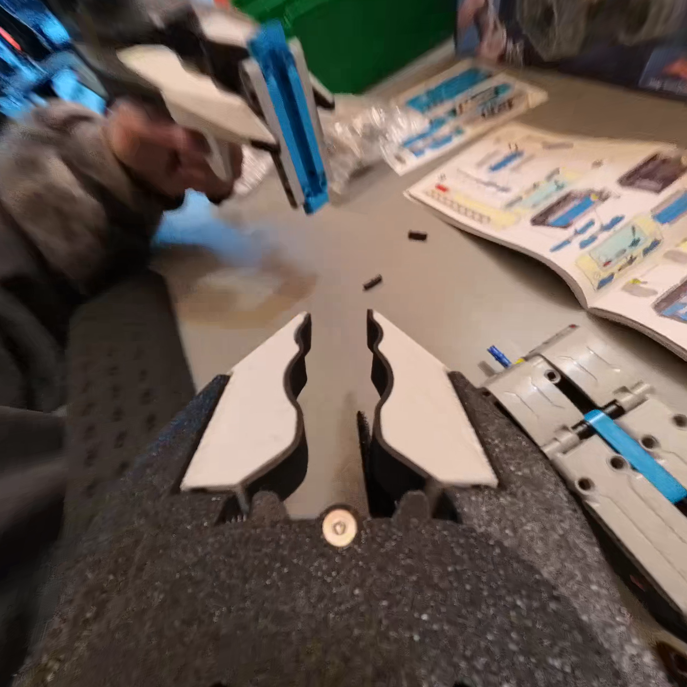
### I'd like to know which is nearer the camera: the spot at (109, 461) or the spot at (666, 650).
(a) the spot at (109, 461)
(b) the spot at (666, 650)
b

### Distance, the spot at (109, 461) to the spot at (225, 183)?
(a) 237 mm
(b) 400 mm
a

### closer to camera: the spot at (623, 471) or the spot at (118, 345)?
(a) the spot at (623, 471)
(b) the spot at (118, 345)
a

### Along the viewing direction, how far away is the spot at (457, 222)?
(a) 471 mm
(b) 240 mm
b

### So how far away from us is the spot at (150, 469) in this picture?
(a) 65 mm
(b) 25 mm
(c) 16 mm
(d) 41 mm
a

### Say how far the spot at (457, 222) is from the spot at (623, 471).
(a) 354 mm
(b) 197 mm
b

